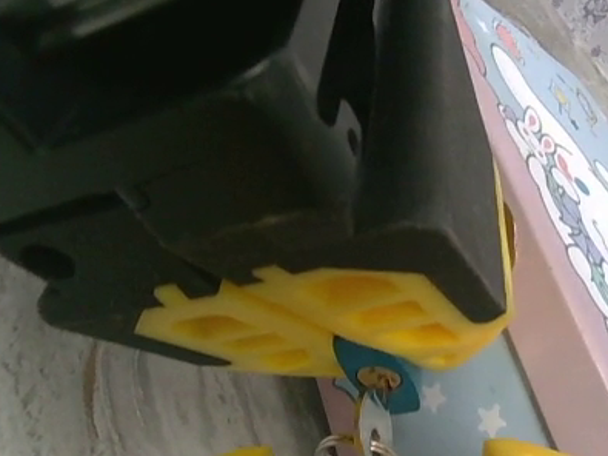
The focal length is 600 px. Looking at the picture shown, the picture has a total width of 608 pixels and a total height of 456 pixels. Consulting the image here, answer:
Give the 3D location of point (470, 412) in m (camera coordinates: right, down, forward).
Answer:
(0.041, 0.045, 0.142)

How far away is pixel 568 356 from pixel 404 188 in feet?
0.28

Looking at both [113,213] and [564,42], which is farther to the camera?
[564,42]

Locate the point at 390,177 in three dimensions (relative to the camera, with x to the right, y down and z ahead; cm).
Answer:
(1.1, -0.6, 7.4)

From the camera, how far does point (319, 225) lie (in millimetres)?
68

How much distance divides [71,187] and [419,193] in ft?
0.12

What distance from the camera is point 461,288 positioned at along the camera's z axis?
80 mm

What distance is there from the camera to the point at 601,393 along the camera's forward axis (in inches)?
5.04

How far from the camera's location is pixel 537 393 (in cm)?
13.6

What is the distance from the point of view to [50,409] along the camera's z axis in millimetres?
144

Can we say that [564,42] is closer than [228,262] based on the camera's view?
No

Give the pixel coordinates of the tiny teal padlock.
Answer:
[374,376]

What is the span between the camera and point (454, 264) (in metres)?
0.07

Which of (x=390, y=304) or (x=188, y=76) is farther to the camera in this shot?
(x=390, y=304)

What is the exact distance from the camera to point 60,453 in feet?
0.46

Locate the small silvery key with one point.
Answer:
(374, 421)

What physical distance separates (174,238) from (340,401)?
4.37 inches

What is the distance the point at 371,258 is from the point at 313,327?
2.8 centimetres

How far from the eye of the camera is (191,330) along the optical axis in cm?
9.9
